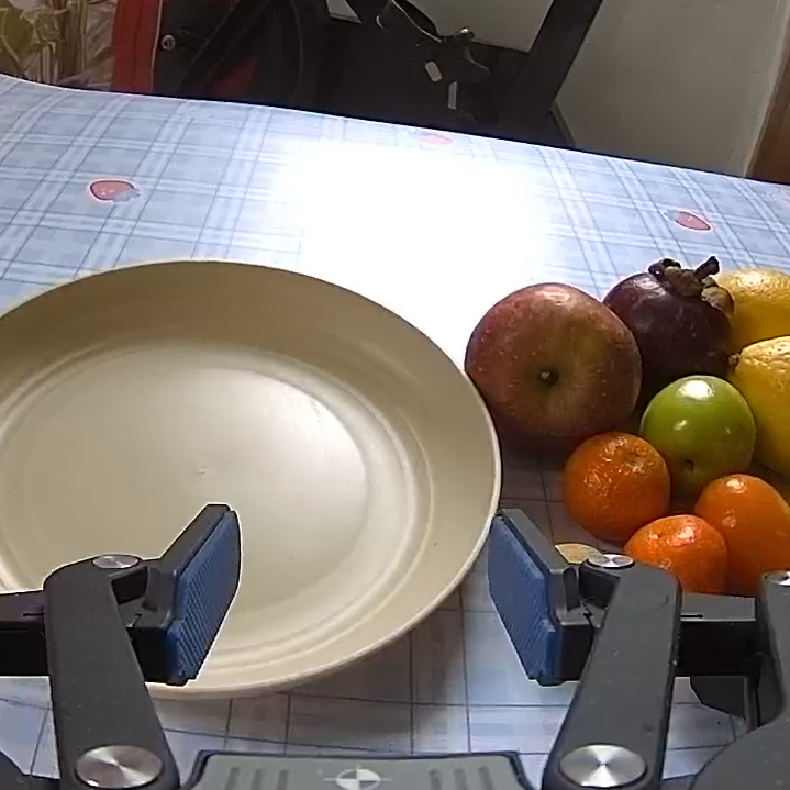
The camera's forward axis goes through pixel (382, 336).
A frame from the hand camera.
Give the 3D coordinates of the red apple relative to the camera origin, in meters, with the axis convention x forward, y left, z up.
Answer: [0.281, -0.067, -0.011]
Report the vector from the camera to the mangosteen as three numbers in meters, with axes x forward, y left, z up.
Answer: [0.310, -0.124, 0.005]
